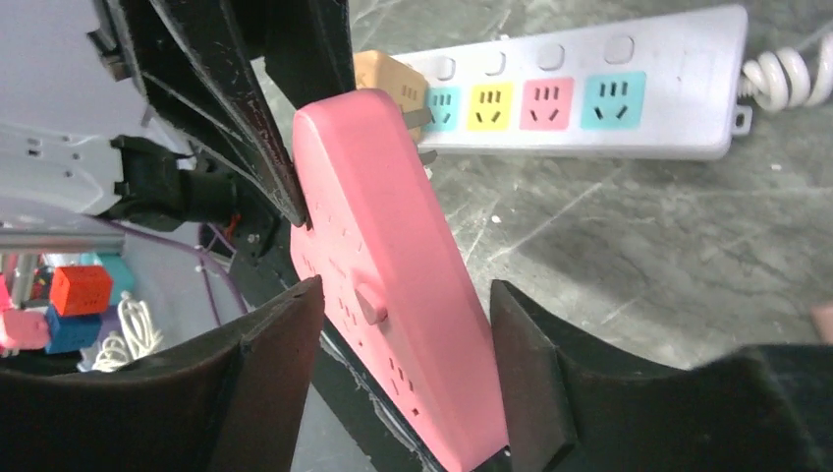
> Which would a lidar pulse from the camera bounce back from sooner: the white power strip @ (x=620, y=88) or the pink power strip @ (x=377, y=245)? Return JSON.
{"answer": "the pink power strip"}
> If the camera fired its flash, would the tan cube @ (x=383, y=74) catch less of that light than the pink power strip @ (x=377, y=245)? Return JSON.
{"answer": "yes"}
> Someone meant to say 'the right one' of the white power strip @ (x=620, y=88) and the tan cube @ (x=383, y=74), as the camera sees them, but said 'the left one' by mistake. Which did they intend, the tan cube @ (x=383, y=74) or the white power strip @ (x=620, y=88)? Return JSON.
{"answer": "the white power strip"}
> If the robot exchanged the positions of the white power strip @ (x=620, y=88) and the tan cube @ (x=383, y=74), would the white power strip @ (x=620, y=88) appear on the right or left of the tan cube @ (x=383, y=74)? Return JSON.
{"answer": "left"}
